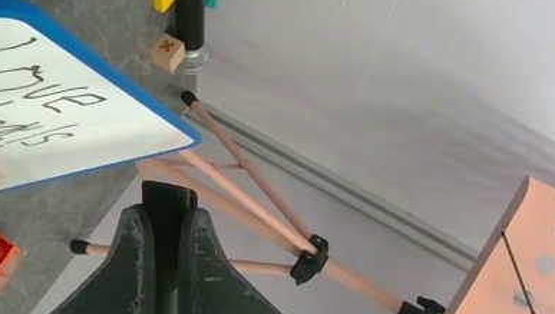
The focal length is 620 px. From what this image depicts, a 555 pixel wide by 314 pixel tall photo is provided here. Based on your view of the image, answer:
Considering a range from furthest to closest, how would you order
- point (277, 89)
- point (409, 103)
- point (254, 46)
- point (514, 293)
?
point (277, 89), point (254, 46), point (409, 103), point (514, 293)

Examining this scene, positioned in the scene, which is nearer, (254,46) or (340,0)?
(340,0)

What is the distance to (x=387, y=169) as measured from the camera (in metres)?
0.91

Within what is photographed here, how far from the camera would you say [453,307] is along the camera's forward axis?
67.9cm

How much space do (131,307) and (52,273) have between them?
30.94 inches

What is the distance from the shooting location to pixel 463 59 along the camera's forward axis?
0.68 metres

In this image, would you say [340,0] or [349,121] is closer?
[340,0]

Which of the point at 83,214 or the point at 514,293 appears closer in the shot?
the point at 514,293

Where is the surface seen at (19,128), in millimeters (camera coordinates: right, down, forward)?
(-141, -16, 321)

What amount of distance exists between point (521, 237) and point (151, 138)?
427 mm

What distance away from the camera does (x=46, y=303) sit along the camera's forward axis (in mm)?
824

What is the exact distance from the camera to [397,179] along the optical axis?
92.2 centimetres

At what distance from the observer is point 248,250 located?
924 millimetres

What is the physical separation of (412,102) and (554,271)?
235 millimetres

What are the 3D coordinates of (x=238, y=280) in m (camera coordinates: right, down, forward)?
(-0.007, 0.020, 0.100)

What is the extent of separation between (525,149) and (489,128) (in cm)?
4.5

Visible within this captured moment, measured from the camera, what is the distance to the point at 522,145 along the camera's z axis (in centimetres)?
74.0

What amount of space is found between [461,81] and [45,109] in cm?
51.3

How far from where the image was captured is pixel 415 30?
67.8 centimetres

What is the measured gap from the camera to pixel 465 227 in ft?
3.05

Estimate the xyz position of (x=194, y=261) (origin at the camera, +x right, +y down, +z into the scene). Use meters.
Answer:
(-0.015, 0.018, 0.107)

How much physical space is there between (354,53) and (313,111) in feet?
0.51

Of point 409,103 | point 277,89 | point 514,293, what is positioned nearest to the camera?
point 514,293
